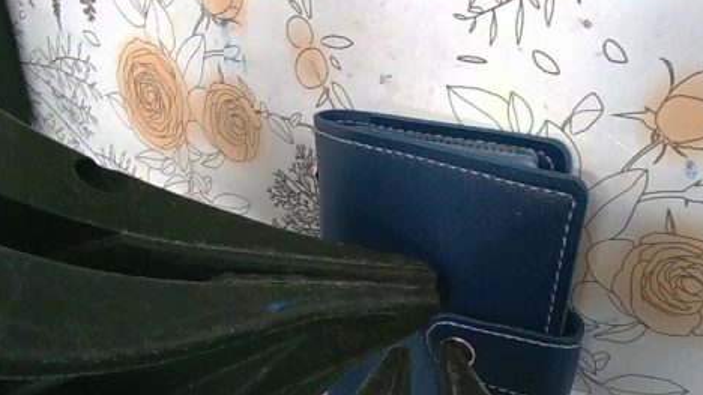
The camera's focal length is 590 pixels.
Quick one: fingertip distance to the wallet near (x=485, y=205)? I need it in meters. About 0.04m.
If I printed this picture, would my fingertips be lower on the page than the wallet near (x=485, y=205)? Yes.
